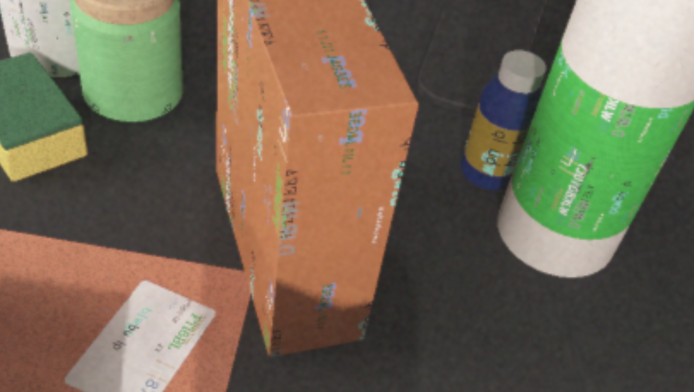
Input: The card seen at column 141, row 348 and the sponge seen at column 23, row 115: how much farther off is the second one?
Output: 0.078 m
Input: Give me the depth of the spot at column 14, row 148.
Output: 0.578 m
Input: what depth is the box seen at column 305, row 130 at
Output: 0.392 m
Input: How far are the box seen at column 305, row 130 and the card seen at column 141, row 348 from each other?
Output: 0.204 m
